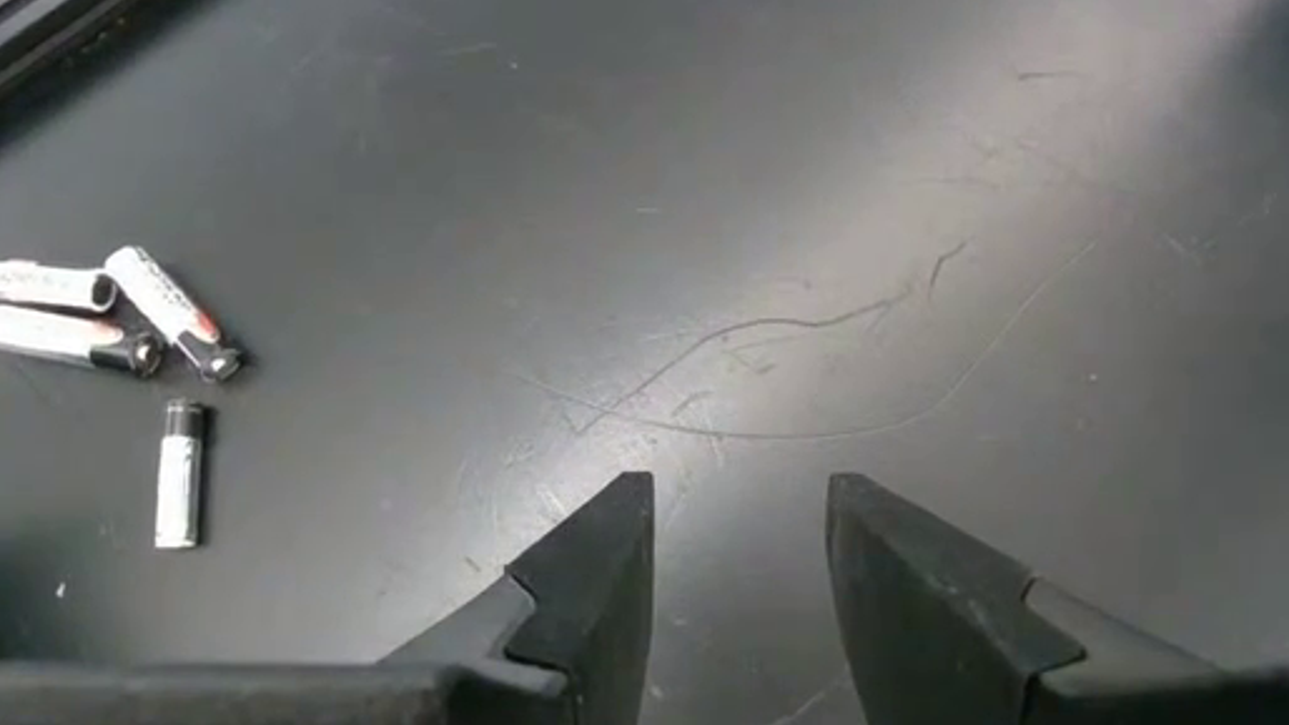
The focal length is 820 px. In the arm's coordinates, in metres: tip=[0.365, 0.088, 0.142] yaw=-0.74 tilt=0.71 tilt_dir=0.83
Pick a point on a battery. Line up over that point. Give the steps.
Battery: at (174, 314)
Spot straight below the gripper: (700, 610)
Gap right in the image ≈ -0.167 m
Gap up in the image ≈ 0.090 m
Image right, in the arm's axes = (cos(yaw), sin(yaw)) = (cos(-0.74), sin(-0.74)) = (0.738, -0.674)
Image up, in the arm's axes = (-sin(yaw), cos(yaw)) = (0.674, 0.738)
Move = gap right × image right + gap up × image up = -0.167 × (0.738, -0.674) + 0.090 × (0.674, 0.738) = (-0.063, 0.179) m
Target = tip + move = (0.365, 0.088) + (-0.063, 0.179) = (0.302, 0.267) m
Length of the move = √((-0.063)² + 0.179²) = 0.190 m
Lined up to begin with (within 0.02 m)? 0.190 ≥ 0.02, so no
